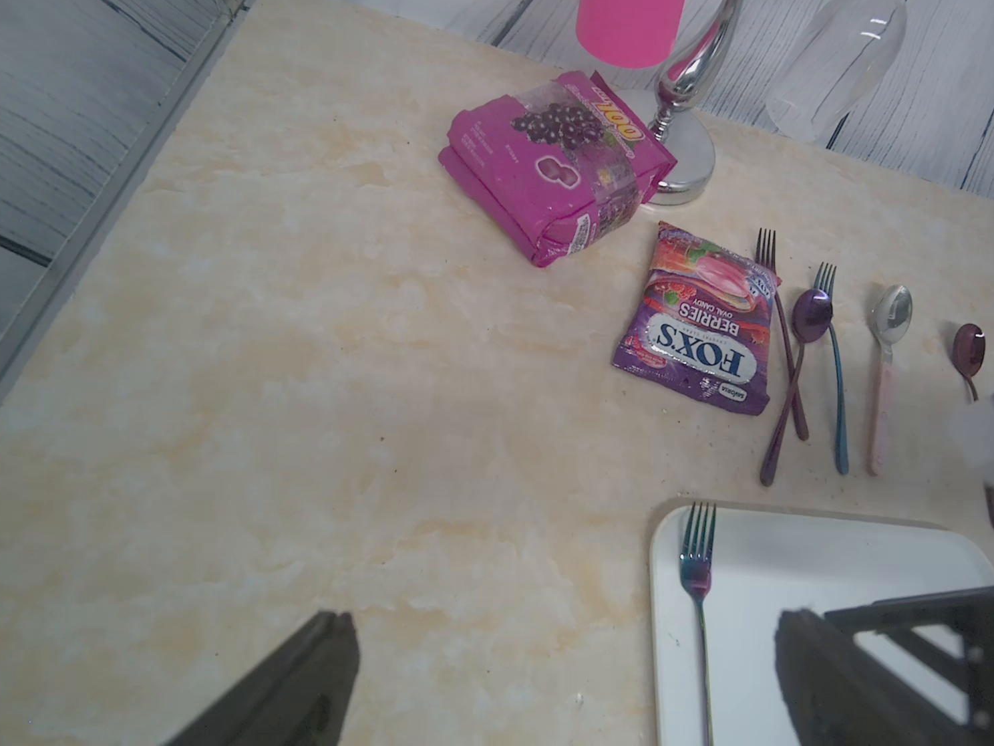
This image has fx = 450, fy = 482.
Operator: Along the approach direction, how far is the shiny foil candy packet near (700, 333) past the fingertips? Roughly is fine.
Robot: 273 mm
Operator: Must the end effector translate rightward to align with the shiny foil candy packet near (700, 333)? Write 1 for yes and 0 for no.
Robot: 1
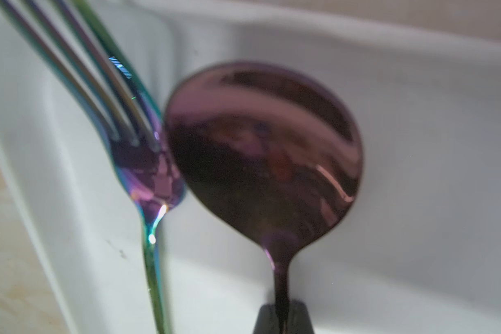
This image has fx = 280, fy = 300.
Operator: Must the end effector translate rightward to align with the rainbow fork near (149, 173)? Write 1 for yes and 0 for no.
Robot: 0
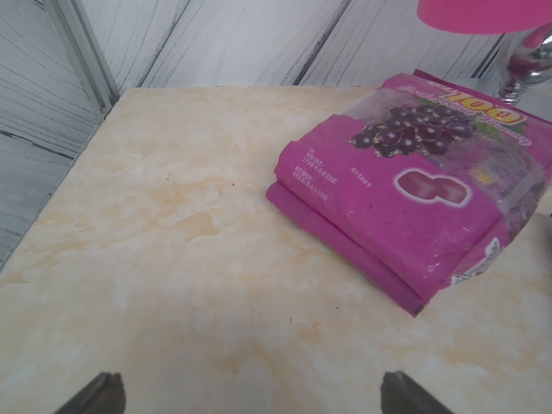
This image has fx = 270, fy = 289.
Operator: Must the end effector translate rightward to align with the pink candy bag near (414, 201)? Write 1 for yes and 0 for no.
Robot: 1
